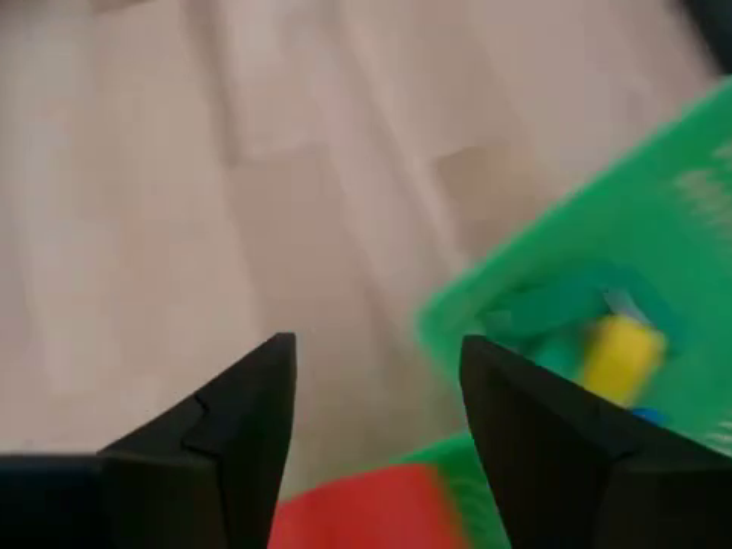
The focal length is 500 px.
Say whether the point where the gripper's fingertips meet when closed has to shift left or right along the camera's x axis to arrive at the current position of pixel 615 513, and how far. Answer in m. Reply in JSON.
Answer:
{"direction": "right", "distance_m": 0.024}

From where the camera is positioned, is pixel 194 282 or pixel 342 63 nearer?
pixel 194 282

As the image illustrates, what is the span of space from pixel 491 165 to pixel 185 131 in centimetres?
14.5

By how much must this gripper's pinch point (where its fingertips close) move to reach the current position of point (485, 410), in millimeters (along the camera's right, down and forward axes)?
(18, 7, -17)

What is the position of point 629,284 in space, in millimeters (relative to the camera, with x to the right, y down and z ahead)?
(111, 4, 215)

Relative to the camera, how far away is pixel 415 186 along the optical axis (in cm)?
22.6

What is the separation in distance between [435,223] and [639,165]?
3.17 inches

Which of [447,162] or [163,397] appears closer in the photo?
[163,397]

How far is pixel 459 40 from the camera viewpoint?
0.246 m

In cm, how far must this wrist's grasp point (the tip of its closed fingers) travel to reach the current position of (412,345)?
10.1

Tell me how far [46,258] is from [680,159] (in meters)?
0.277

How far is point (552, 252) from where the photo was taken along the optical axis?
0.689ft

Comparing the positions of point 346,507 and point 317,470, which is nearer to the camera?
point 346,507

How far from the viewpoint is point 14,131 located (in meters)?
0.231

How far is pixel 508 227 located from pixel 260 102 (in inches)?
5.15

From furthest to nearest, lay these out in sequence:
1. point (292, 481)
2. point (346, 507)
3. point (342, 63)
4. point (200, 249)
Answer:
point (342, 63) > point (200, 249) > point (292, 481) > point (346, 507)

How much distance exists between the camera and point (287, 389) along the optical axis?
0.300 ft

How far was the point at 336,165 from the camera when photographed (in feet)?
0.749

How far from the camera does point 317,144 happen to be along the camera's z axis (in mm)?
231

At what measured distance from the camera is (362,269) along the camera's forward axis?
0.710 feet

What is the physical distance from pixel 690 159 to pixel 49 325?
27.9 centimetres

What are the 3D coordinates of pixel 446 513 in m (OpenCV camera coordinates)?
(0.021, 0.064, 0.133)

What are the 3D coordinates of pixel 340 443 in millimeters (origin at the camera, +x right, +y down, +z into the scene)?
(-10, 68, 199)

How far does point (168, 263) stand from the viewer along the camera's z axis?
0.708 ft

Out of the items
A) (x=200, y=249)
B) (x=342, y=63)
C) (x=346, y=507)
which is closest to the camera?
(x=346, y=507)

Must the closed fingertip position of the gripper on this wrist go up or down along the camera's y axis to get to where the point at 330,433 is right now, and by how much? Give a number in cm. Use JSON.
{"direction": "down", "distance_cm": 4.6}

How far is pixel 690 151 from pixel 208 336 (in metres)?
0.212
